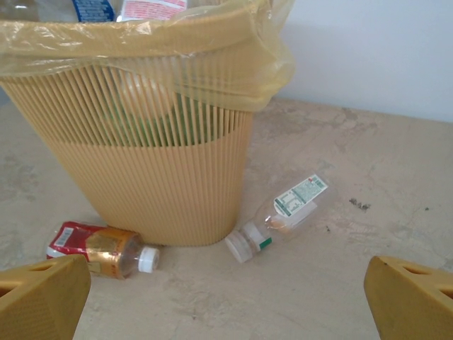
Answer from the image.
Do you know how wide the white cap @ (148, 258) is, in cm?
About 2.3 cm across.
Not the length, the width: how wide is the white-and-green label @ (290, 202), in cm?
It's about 2.7 cm across.
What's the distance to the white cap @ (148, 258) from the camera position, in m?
It's roughly 0.337 m from the lens.
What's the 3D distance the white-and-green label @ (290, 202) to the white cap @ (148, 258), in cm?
About 19.2 cm, straight-line.
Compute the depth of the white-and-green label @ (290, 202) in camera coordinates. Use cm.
36.4 cm from the camera.
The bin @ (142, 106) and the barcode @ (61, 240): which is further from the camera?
That's the barcode.
